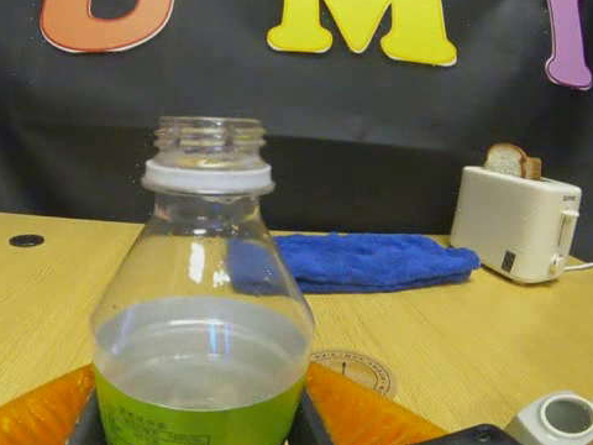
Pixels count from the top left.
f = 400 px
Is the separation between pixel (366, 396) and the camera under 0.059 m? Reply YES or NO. NO
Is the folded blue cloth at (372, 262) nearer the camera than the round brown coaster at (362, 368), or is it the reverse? The round brown coaster
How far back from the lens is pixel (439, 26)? 0.591 m
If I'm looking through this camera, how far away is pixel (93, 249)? 0.472 m
